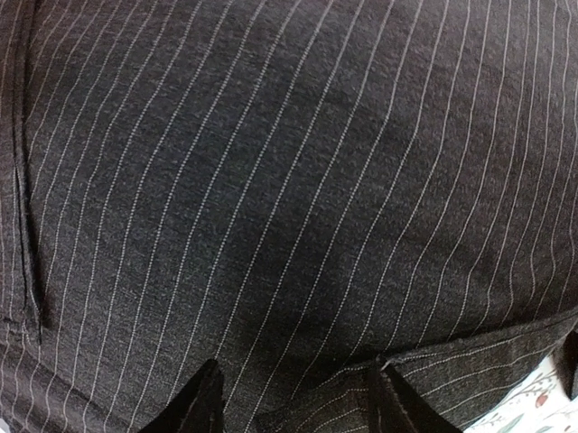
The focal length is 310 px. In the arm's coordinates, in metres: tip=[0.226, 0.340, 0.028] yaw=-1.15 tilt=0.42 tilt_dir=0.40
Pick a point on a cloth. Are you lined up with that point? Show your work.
Cloth: pixel (292, 191)
Where the gripper would land: (294, 352)
Error right in the picture ≈ 0.001 m
Error up in the picture ≈ 0.060 m
Picture right, in the arm's axes = (cos(yaw), sin(yaw)) = (cos(-1.15), sin(-1.15)) = (0.408, -0.913)
Picture up, in the arm's axes = (-sin(yaw), cos(yaw)) = (0.913, 0.408)
Move = error right × picture right + error up × picture up = 0.001 × (0.408, -0.913) + 0.060 × (0.913, 0.408) = (0.055, 0.024) m
Target = tip + move = (0.226, 0.340) + (0.055, 0.024) = (0.281, 0.364) m
Length of the move = √(0.055² + 0.024²) = 0.060 m
Lined up (within 0.02 m)? 0.060 ≥ 0.02, so no
